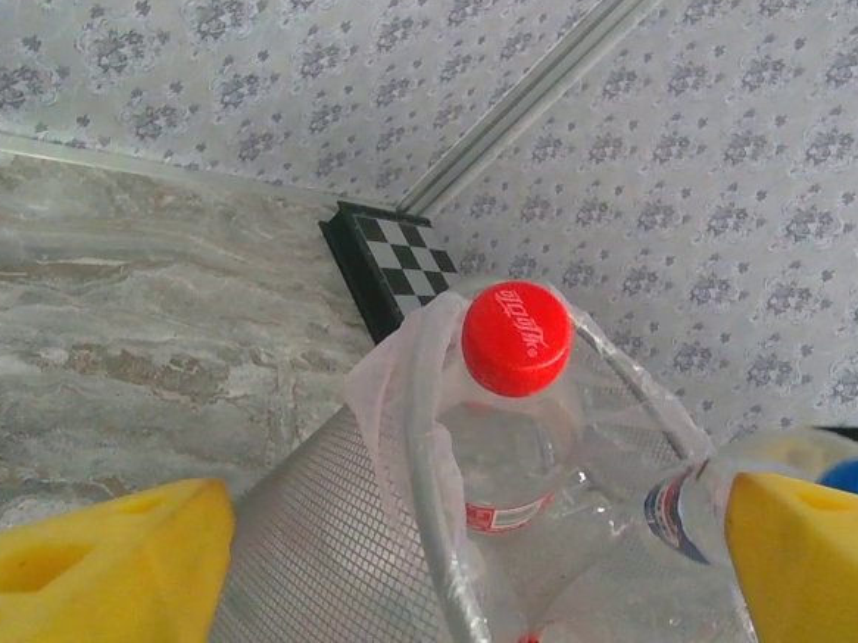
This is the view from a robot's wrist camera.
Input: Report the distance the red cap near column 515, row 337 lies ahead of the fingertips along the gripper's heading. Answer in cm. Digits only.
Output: 6.2
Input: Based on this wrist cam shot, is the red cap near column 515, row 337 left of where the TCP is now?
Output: No.
